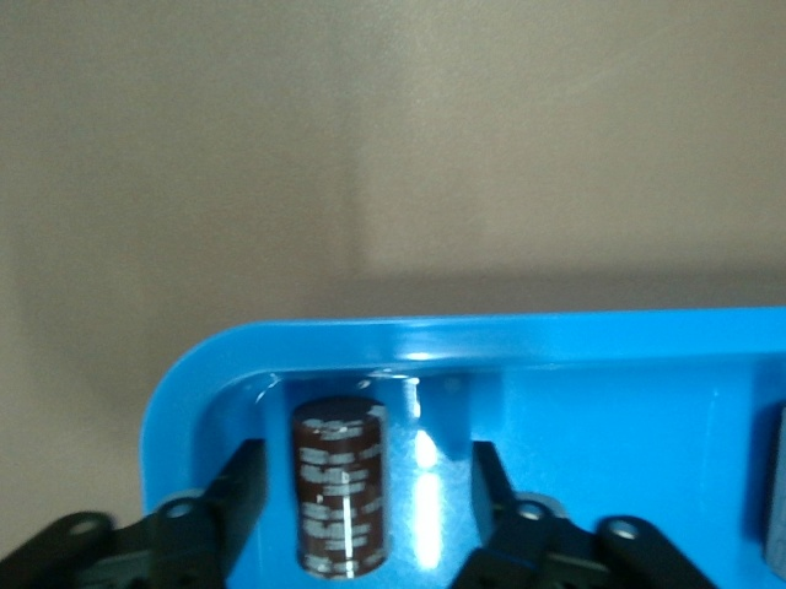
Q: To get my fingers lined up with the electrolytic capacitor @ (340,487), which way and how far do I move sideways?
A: Left: 0.5 cm
